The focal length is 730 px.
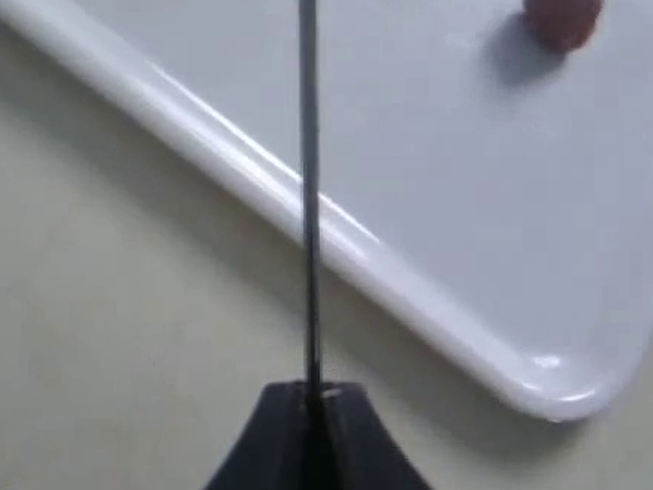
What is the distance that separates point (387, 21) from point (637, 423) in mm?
144

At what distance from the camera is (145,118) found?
19.0 centimetres

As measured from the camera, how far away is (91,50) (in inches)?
7.37

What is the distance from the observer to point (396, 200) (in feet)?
0.70

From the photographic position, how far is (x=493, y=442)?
0.21m

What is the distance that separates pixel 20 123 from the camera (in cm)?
18.3

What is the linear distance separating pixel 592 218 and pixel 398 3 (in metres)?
0.09

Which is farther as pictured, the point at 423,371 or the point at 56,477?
the point at 423,371

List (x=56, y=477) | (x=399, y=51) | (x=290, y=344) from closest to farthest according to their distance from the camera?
(x=56, y=477) → (x=290, y=344) → (x=399, y=51)

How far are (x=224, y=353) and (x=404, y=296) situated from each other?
5.2 cm

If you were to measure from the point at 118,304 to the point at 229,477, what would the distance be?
0.11 m

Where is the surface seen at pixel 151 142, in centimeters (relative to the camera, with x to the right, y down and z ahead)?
(-4.6, -2.7, 19.4)

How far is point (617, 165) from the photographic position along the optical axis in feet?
0.80

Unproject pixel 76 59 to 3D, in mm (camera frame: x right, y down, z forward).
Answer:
(-63, -47, 185)

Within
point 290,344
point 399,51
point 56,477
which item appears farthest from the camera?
point 399,51

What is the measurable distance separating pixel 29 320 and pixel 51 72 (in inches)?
2.51

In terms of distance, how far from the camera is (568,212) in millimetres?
234

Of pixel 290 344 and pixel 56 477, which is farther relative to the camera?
pixel 290 344

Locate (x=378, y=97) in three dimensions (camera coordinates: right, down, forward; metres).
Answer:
(0.015, -0.044, 0.218)

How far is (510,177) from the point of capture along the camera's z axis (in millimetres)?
229

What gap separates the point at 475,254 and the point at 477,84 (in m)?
0.05

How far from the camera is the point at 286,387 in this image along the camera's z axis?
0.371 feet

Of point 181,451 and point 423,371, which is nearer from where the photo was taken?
point 181,451
